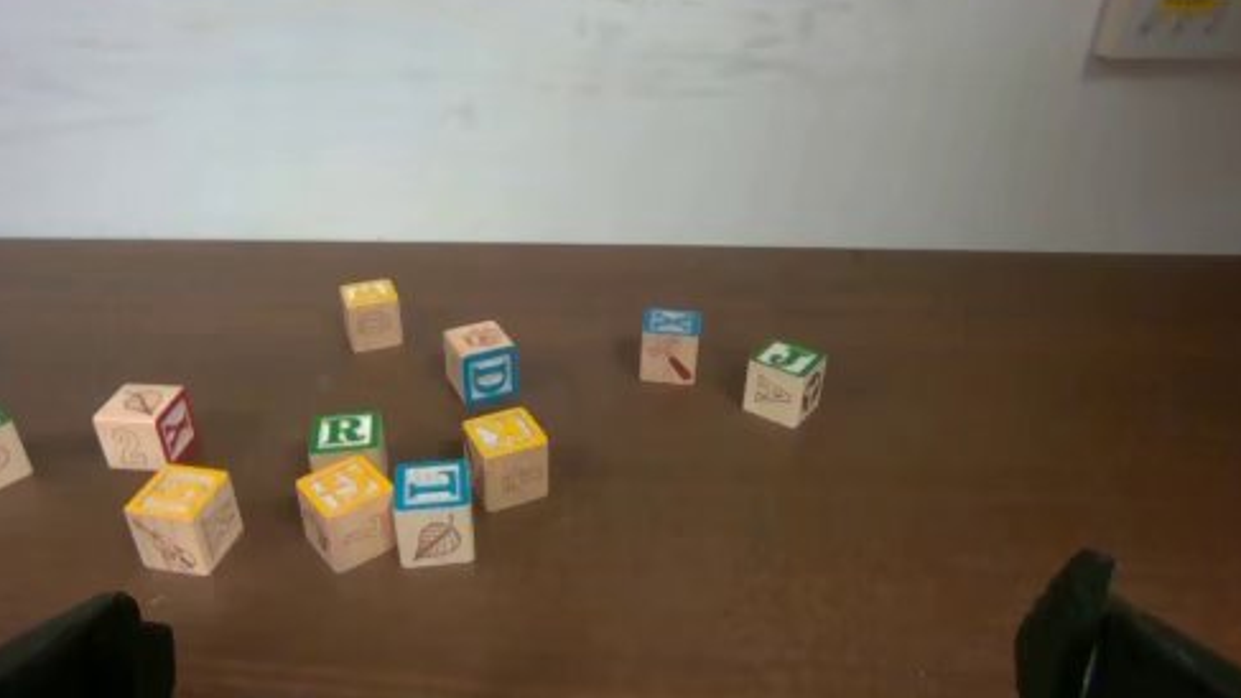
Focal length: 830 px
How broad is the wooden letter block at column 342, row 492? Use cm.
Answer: About 3.7cm across.
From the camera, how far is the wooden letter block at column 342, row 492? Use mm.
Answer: Roughly 334mm.
